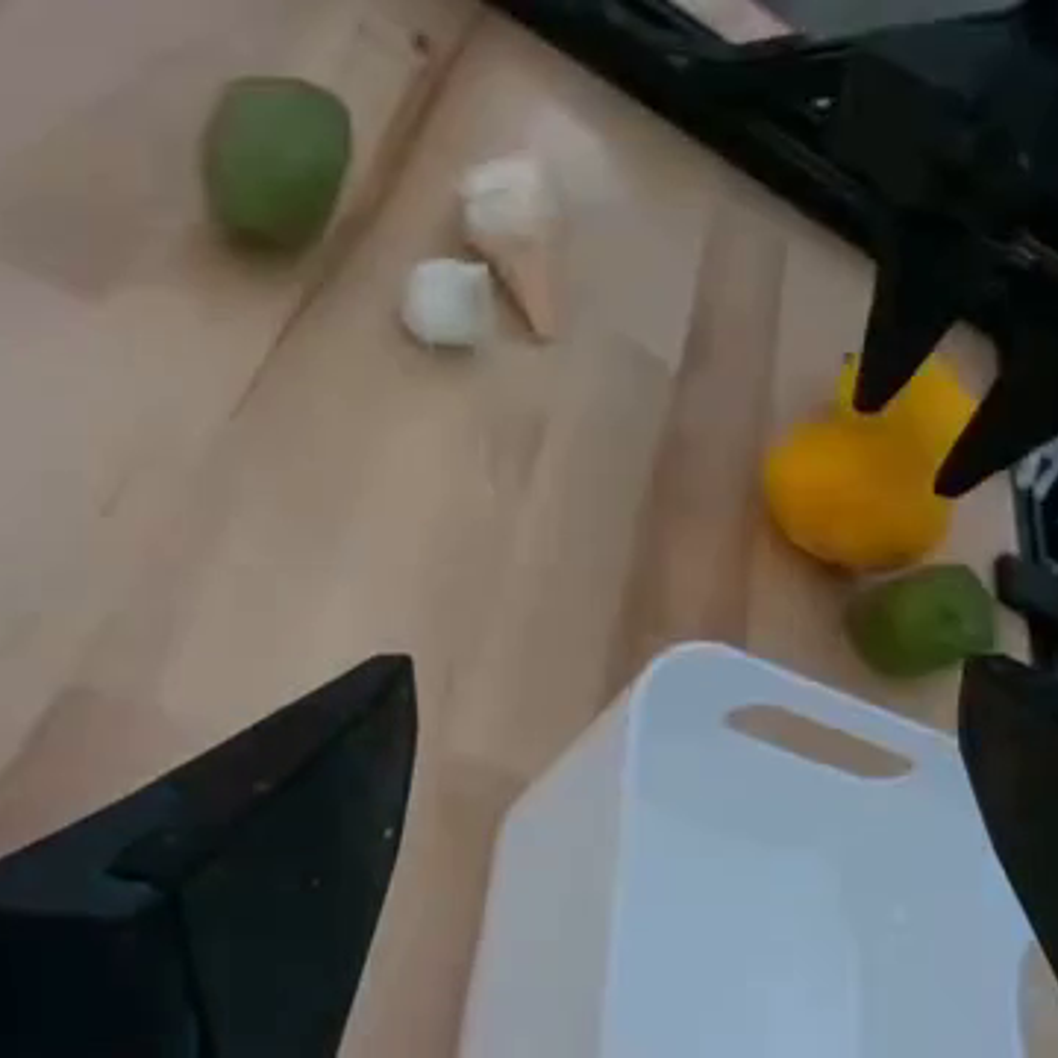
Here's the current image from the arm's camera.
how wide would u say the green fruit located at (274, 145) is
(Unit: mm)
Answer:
40 mm
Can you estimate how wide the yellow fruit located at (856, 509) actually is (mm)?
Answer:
66 mm
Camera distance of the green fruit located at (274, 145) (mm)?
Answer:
287 mm
